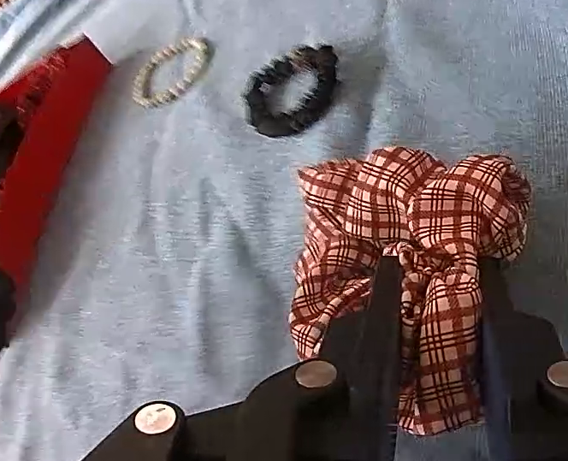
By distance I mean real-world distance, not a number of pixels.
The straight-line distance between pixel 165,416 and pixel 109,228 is 216 millimetres.
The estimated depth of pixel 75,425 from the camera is 217 millimetres.
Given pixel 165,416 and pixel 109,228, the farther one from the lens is pixel 109,228.
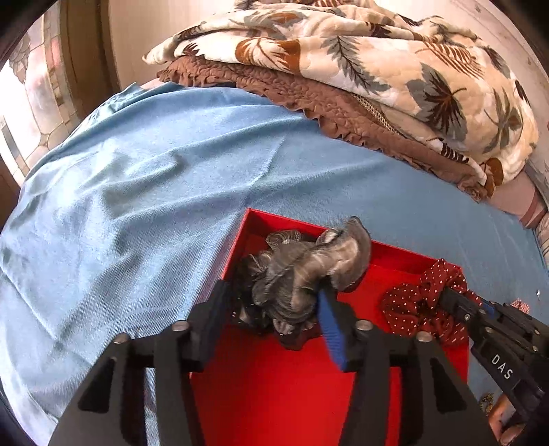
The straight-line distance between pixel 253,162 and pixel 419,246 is 231 millimetres.
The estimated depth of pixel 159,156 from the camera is 232 millimetres.
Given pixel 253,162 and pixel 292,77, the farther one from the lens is pixel 292,77.
